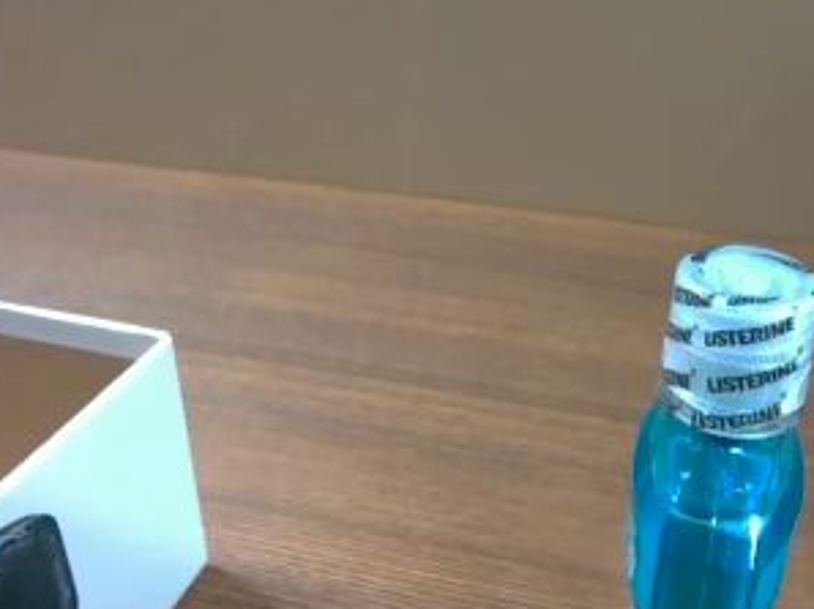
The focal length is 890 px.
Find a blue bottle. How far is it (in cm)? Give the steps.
Location: (719, 476)
Endpoints: (634, 484), (802, 503)
Size in pixels = √((802 - 634)² + (503 - 484)²) = 169 px
Physical size ≈ 3.6 cm
Distance from the camera = focal length × physical size / size in pixels = 890 × 3.6 / 169 = 19.0 cm
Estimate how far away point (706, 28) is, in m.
0.55
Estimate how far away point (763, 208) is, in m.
0.60
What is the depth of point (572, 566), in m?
0.34
